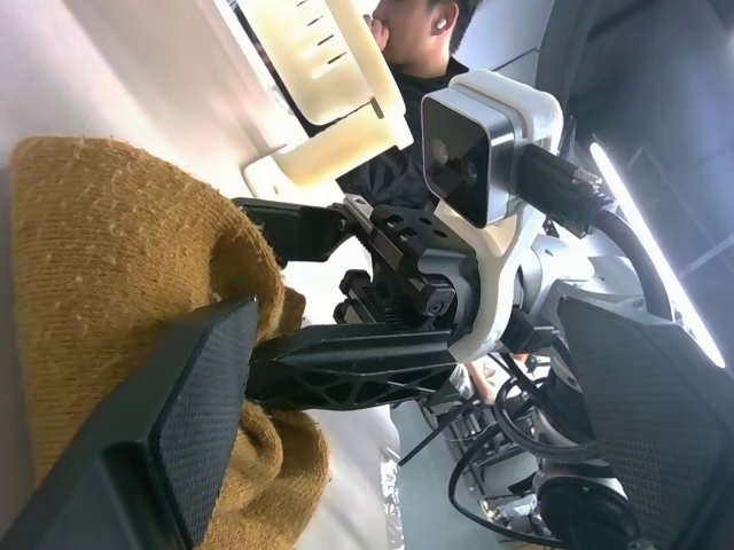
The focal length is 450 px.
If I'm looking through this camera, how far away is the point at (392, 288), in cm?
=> Roughly 16.2 cm.
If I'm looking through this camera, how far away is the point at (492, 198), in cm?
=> Roughly 13.7 cm.
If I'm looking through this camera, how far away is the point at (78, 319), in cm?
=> Roughly 8.1 cm.
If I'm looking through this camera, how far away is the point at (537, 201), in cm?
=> Roughly 13.2 cm.
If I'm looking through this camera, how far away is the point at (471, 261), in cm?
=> Roughly 16.2 cm.
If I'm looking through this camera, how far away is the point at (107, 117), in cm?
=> Roughly 17.2 cm.
